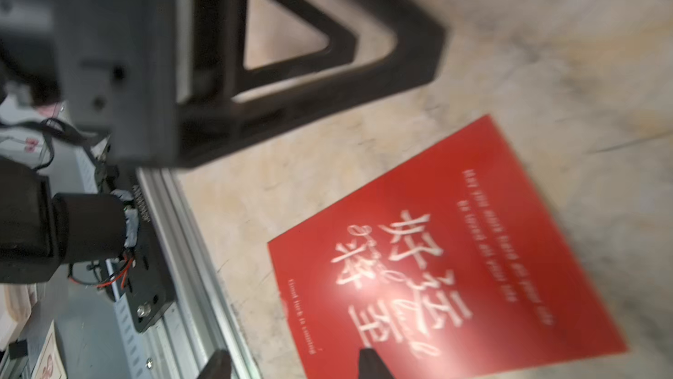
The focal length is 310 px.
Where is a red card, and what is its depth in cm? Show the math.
Location: (432, 271)
Opposite edges: (307, 377), (558, 231)
Span in pixels = sqrt((558 - 307)**2 + (377 - 231)**2) = 290 px
True span ~ 14.2 cm
Depth = focal length * true span / span in pixels = 310 * 14.2 / 290 = 15.2 cm
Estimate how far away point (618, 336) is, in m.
0.11
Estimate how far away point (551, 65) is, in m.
0.12
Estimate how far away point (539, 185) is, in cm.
12.1
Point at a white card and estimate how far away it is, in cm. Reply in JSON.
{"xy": [48, 376], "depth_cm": 46.9}
